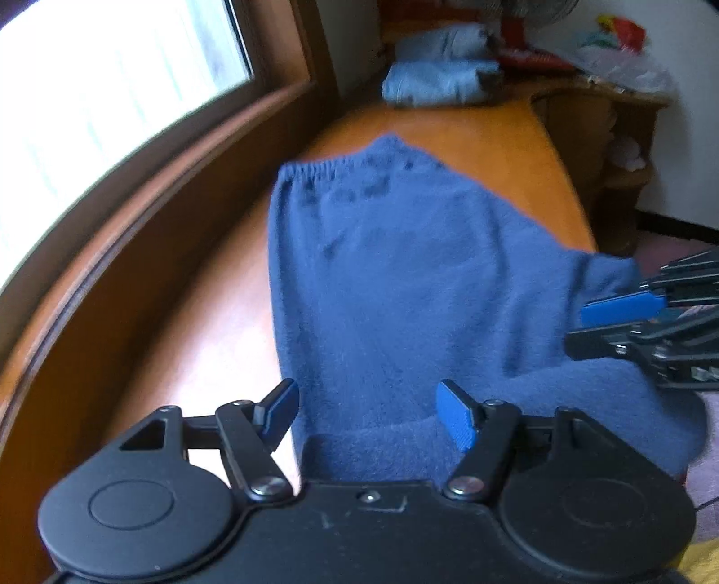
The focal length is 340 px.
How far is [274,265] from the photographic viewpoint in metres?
0.322

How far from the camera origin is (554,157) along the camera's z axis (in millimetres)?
417

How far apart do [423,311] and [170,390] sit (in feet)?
0.769

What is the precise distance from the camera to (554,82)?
82.6 centimetres

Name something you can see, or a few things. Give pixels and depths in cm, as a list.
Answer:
- wooden shelf (620,135): 111.2 cm
- dark blue garment (382,270): 29.3 cm
- orange wooden table (494,135): 49.4 cm

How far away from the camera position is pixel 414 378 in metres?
0.220

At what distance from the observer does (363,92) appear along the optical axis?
0.825 meters

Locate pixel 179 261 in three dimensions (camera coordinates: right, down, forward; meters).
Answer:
(-0.248, -0.052, 0.363)

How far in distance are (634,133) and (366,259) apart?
169.7 cm

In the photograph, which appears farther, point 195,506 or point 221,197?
point 221,197

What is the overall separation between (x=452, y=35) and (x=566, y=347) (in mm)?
897

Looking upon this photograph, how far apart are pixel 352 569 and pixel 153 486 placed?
44mm

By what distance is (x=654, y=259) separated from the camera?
132.6 centimetres

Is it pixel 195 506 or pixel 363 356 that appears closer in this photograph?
pixel 195 506

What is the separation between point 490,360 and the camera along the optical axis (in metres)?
0.214

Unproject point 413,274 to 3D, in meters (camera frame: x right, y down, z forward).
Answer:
(0.031, -0.024, 0.281)

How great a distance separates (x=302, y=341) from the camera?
0.847 feet

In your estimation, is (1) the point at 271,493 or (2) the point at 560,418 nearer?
(1) the point at 271,493
